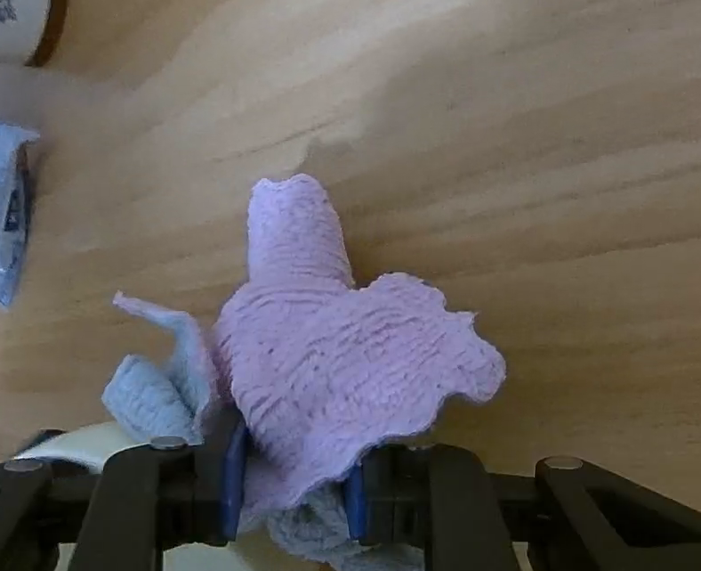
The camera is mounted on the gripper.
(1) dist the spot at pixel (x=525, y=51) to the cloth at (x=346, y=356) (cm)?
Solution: Approximately 10.0 cm.
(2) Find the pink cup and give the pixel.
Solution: I can't find the pink cup in this picture.
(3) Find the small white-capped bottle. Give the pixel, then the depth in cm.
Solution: This photo doesn't show any small white-capped bottle.
